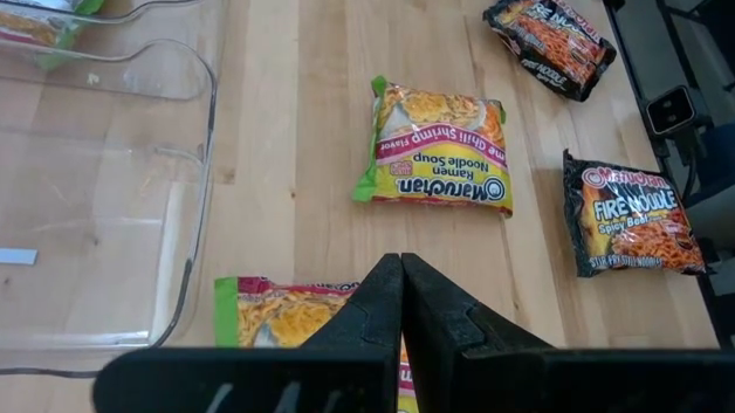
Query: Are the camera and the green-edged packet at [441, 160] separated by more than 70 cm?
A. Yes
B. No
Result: B
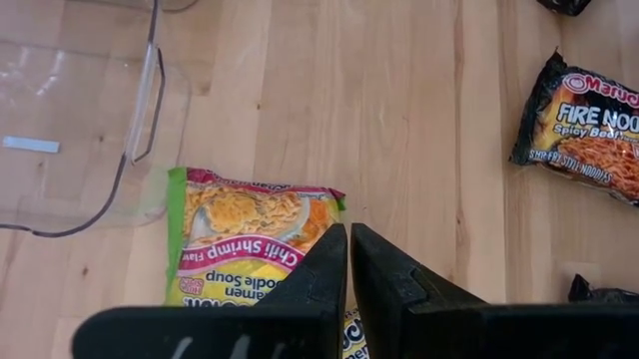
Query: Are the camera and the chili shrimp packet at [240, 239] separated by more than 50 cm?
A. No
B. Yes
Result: A
